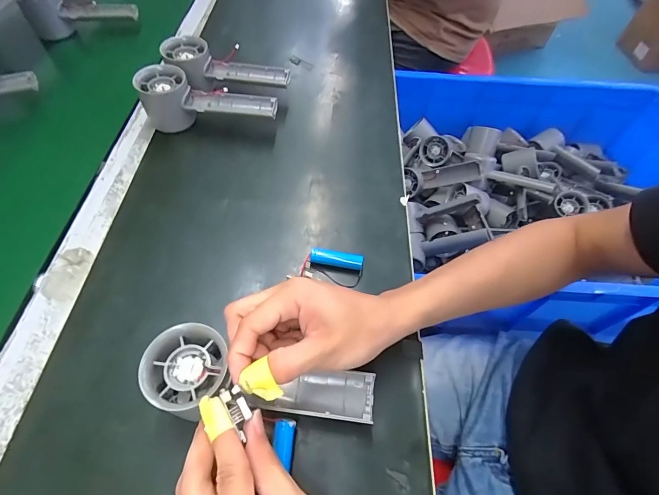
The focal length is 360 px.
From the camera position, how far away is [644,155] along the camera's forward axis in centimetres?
77.7

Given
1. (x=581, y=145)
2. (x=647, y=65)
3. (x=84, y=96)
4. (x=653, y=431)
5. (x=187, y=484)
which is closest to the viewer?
(x=187, y=484)

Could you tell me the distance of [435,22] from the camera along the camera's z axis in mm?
866

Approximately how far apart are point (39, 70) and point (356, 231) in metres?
0.608

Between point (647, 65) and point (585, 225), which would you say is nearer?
point (585, 225)

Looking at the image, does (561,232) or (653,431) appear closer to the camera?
(653,431)

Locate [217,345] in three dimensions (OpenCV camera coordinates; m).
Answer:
(-0.080, 0.070, 0.255)

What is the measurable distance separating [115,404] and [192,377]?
0.078 m

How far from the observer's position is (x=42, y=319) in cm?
30.6

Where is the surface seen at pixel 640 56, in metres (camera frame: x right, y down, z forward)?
(1.466, -0.901, 1.690)

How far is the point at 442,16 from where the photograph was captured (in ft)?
2.820

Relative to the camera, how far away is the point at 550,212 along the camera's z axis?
2.281 ft

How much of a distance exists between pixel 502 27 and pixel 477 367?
1.606m

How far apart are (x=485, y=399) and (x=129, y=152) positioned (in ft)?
1.711

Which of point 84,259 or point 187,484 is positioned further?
point 84,259

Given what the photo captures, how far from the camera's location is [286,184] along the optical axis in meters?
0.406

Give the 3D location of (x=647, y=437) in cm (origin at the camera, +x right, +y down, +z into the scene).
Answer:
(23.5, 14.1, 26.5)

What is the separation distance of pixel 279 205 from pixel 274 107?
135 mm

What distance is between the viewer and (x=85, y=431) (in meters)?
0.262

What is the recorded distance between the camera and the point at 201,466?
0.198 m

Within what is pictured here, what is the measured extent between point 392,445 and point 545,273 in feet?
0.683

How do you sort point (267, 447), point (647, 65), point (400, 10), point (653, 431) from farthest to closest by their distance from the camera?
point (647, 65), point (400, 10), point (653, 431), point (267, 447)

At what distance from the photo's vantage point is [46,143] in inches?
22.49
